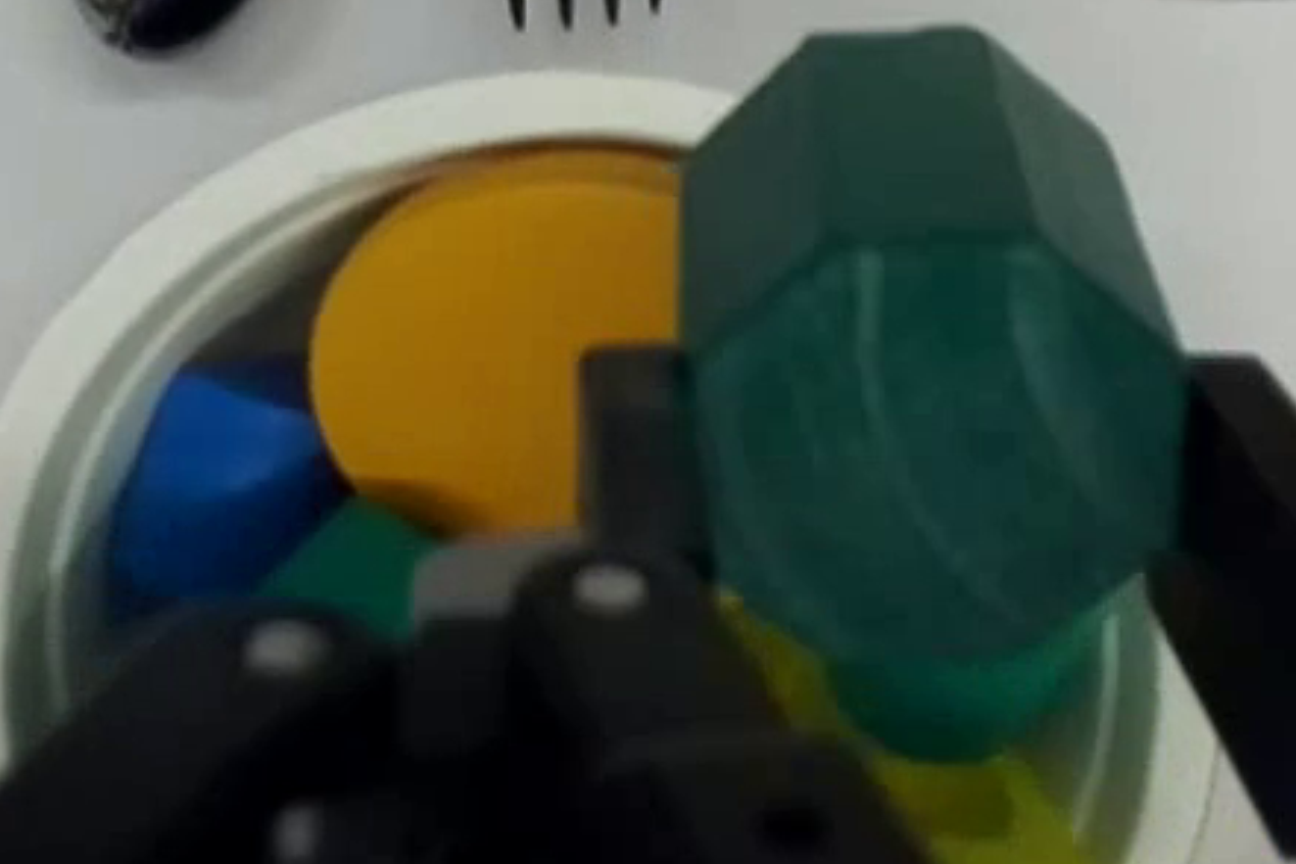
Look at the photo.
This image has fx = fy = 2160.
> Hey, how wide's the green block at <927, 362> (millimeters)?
35 mm, roughly.
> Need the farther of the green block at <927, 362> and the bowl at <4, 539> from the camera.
It would be the bowl.
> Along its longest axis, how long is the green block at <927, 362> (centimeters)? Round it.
I make the green block at <927, 362> about 5 cm.
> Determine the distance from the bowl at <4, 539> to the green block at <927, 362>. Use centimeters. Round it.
Just about 14 cm.
